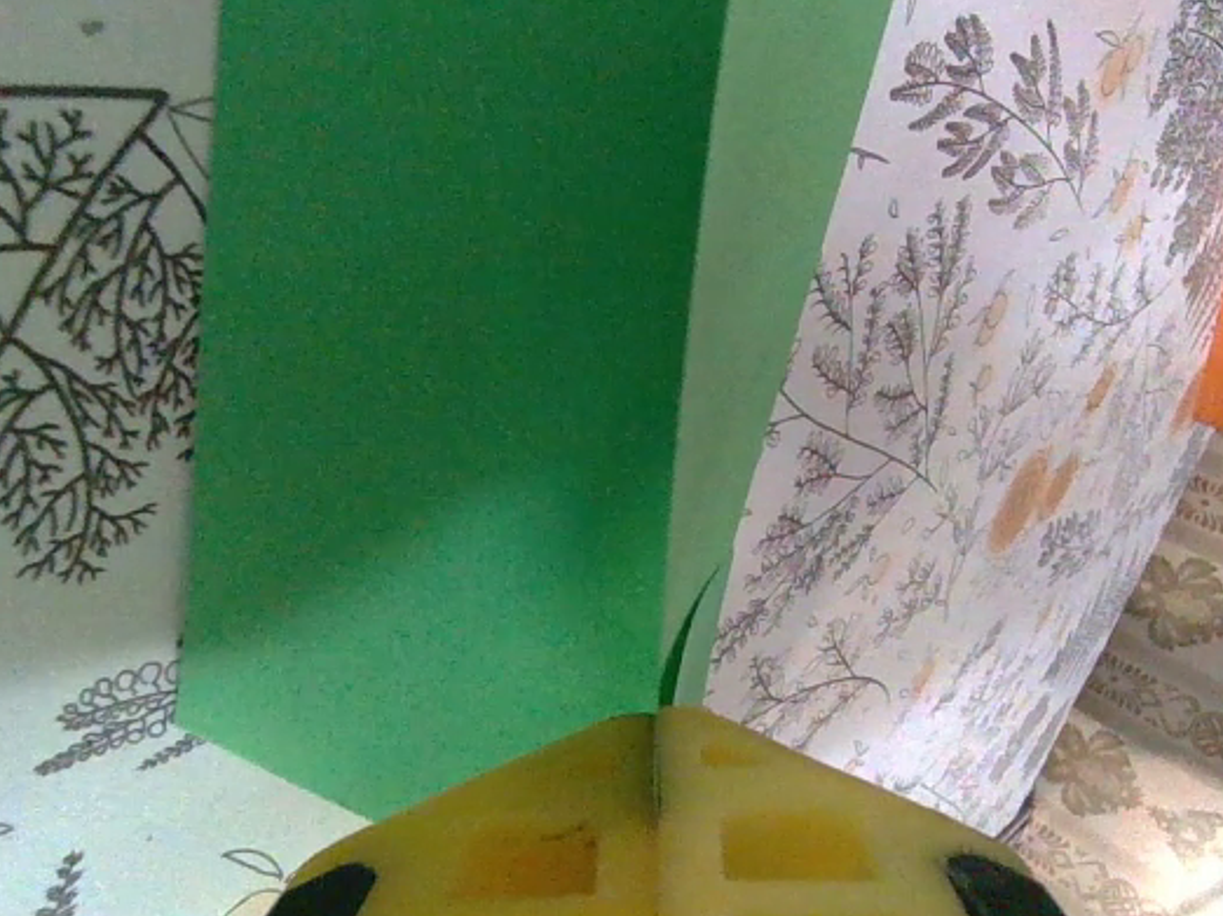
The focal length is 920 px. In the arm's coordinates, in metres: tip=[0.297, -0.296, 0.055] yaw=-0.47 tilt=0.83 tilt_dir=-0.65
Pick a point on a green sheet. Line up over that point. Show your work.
Green sheet: pixel (472, 52)
Going straight down, the gripper lands at: (433, 582)
Gap right in the picture ≈ 0.002 m
Gap up in the picture ≈ 0.065 m
Picture right, in the arm's axes = (cos(yaw), sin(yaw)) = (cos(-0.47), sin(-0.47)) = (0.892, -0.453)
Picture up, in the arm's axes = (-sin(yaw), cos(yaw)) = (0.453, 0.892)
Move = gap right × picture right + gap up × picture up = 0.002 × (0.892, -0.453) + 0.065 × (0.453, 0.892) = (0.031, 0.057) m
Target = tip + move = (0.297, -0.296) + (0.031, 0.057) = (0.328, -0.239) m
Length of the move = √(0.031² + 0.057²) = 0.065 m
Already lined up (within 0.02 m)? 0.065 ≥ 0.02, so no
